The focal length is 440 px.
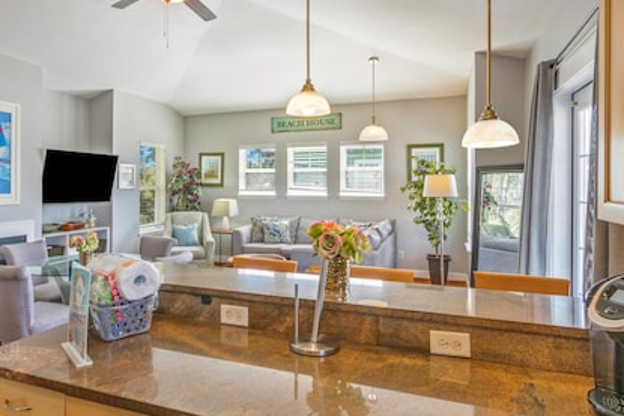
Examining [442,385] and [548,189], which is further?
[548,189]

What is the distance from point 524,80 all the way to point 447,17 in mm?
1552

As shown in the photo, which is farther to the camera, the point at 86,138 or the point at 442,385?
the point at 86,138

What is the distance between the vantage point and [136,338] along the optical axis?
5.51 feet

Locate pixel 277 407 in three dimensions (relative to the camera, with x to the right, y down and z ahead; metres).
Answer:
(-0.09, 0.52, 1.18)

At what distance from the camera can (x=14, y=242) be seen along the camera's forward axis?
188 inches

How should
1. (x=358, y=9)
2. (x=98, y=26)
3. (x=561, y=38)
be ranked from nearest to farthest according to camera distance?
(x=561, y=38)
(x=358, y=9)
(x=98, y=26)

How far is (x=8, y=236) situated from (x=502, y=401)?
5.18m

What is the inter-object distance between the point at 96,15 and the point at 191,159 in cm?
372

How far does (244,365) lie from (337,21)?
407 cm

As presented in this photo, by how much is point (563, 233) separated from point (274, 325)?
2.73 meters

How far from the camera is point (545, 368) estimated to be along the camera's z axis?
1.44 metres

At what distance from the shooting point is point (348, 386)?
130cm

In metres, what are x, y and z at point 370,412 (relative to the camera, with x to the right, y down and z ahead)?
(0.15, 0.52, 1.17)

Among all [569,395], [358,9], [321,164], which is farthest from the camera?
[321,164]

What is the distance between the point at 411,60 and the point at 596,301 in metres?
5.23

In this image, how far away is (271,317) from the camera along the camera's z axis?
1.77m

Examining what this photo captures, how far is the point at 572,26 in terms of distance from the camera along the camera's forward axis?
9.22 feet

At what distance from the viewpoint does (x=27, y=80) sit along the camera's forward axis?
4802 mm

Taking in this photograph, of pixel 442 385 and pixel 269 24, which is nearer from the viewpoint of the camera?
pixel 442 385

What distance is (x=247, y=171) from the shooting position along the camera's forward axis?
7851mm

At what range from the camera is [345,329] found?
66.2 inches

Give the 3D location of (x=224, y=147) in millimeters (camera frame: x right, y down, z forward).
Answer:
(-1611, -1115, 7882)
